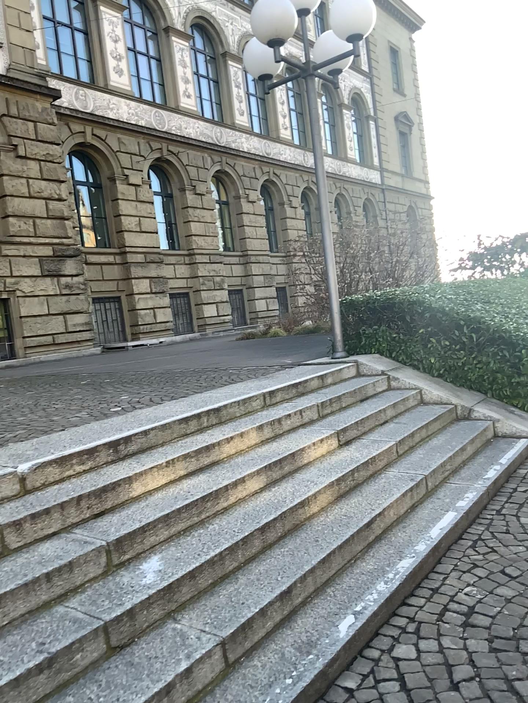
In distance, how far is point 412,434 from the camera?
488cm

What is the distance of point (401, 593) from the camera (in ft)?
9.68

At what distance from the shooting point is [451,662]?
7.97 ft

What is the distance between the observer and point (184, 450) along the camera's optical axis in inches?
149

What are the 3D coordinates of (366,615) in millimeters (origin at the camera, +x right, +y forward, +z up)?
(471, 2672, -1242)

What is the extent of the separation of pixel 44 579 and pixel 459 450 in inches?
133

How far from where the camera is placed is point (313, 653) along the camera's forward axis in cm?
241

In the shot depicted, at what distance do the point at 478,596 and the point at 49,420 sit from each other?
3298 mm

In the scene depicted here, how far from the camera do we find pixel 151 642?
2.35 metres

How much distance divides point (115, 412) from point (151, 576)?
2.22m

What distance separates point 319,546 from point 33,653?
1531 millimetres

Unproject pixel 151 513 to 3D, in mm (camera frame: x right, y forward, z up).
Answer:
(-585, 3064, -891)

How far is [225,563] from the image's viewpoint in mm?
2951

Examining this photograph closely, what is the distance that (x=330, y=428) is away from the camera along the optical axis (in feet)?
15.4

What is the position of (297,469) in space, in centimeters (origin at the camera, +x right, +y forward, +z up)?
(23, 400, -86)

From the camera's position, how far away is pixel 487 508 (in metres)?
3.96

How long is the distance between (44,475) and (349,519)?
1772 millimetres

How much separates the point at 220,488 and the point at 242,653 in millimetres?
1170
